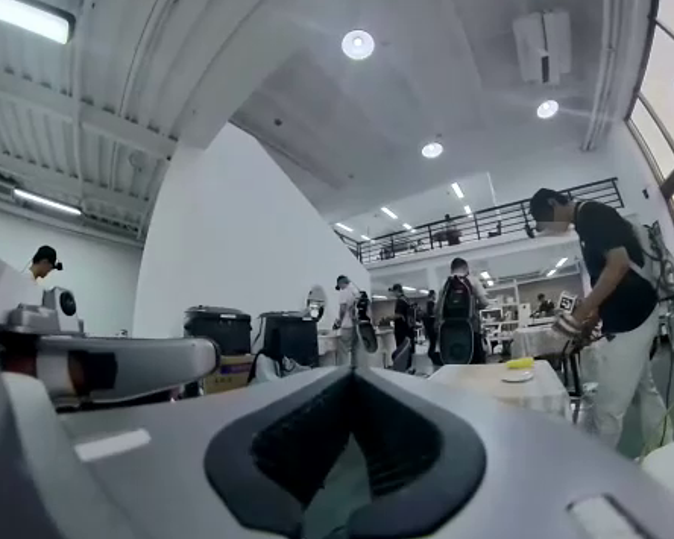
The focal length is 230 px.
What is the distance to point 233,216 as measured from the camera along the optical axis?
247.2 centimetres

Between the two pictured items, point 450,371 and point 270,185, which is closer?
point 450,371

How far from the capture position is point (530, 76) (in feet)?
8.18

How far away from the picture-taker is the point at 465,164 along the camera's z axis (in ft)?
17.30

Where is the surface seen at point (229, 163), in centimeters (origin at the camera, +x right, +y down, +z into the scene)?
(-134.0, -129.4, 254.1)

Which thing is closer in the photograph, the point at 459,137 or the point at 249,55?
the point at 249,55

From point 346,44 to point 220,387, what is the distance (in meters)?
4.56

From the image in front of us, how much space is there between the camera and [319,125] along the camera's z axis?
200.30 inches

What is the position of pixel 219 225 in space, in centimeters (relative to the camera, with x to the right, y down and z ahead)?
(-124.7, -45.2, 226.5)

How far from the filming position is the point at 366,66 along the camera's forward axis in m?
3.50

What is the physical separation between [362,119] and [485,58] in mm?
2981

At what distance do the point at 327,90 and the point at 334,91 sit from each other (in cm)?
16.9

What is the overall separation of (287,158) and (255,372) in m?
6.06

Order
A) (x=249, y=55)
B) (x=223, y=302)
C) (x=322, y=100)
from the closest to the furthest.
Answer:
(x=249, y=55) → (x=223, y=302) → (x=322, y=100)

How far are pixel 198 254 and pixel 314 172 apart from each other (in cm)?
564.2

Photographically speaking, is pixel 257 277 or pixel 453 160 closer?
pixel 257 277

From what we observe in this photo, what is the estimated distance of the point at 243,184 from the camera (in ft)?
8.90

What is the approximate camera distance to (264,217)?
9.778 ft

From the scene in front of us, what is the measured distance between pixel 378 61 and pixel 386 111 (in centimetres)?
122.9

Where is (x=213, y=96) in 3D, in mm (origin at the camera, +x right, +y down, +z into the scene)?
(-909, -1217, 1287)

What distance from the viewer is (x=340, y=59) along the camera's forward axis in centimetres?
344.1

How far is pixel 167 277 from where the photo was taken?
1.58 meters

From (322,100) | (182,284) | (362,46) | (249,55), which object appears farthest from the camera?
(322,100)
